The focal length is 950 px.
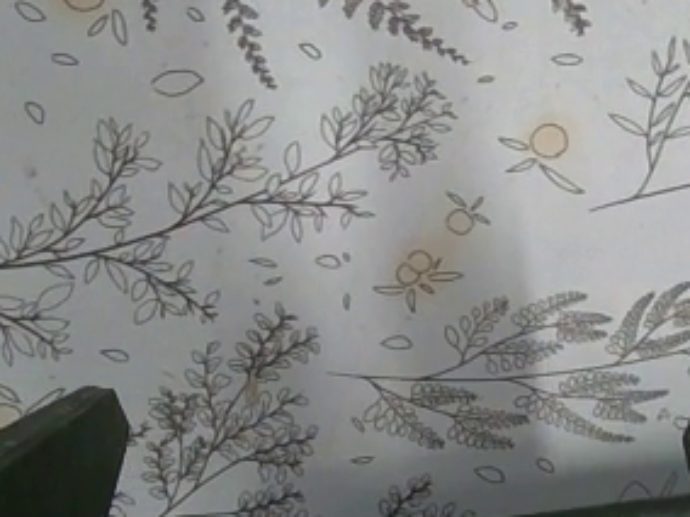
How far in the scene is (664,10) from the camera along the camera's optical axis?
0.704ft

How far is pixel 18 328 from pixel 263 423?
0.056m

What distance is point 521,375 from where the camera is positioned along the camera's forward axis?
0.212 m

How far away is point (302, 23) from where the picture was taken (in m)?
0.210

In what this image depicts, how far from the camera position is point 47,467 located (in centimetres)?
12.5

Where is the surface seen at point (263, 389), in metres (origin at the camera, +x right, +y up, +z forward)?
(-0.018, -0.029, 0.209)

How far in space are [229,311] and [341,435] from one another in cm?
3.7

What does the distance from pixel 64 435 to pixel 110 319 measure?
79 millimetres

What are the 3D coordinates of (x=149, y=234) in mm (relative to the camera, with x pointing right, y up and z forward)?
(-42, 5, 208)

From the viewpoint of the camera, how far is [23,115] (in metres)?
0.207

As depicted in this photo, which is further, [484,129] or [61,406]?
[484,129]

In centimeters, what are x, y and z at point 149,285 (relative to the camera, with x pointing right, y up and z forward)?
(-4.2, -0.6, 20.8)

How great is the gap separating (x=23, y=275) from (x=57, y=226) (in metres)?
0.013

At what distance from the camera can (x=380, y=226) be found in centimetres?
21.1

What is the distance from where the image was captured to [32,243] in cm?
20.7

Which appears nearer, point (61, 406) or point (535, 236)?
point (61, 406)

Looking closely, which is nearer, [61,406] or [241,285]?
[61,406]

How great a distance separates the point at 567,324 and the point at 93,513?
0.379ft

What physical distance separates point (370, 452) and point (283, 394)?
0.92 inches

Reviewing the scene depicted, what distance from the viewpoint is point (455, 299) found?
0.212 metres

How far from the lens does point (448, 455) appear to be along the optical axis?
0.211 m
